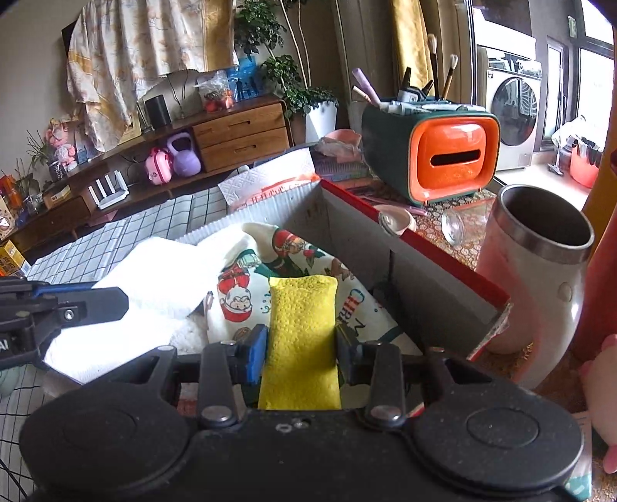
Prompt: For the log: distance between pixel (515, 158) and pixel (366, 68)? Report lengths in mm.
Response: About 1178 millimetres.

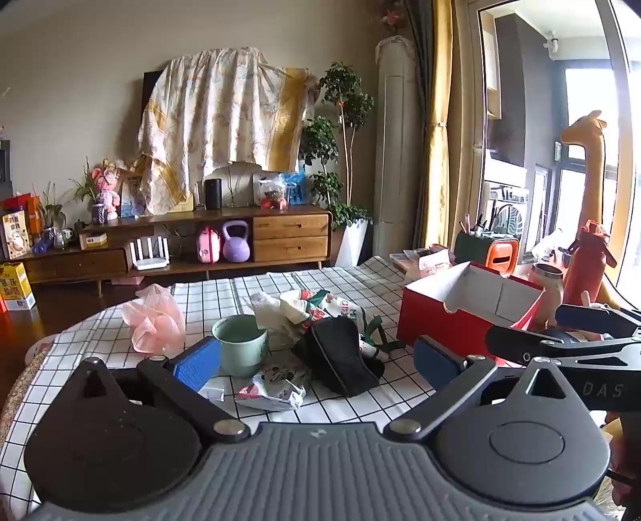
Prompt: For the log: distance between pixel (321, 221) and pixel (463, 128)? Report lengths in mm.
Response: About 1180 millimetres.

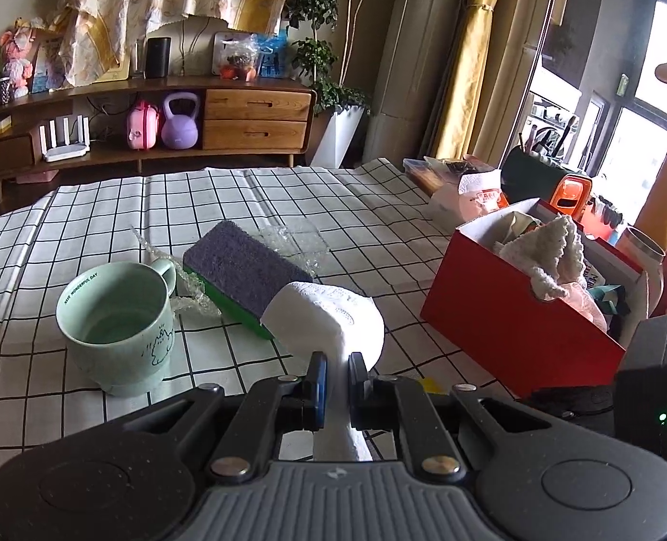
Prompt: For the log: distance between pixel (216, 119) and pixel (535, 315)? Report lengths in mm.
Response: About 1553 millimetres.

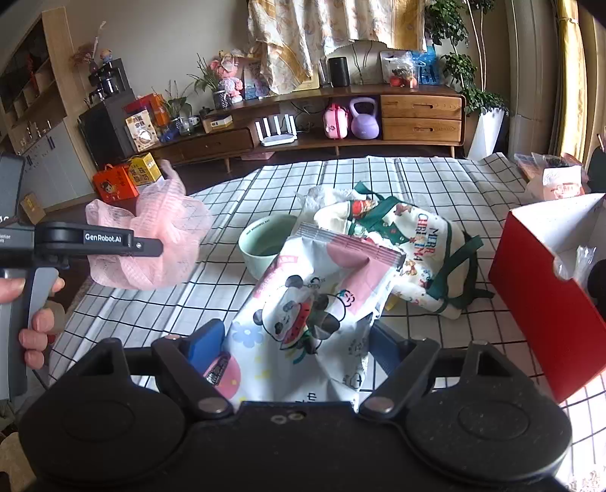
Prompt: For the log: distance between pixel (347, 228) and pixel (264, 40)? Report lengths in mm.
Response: About 1719 millimetres.

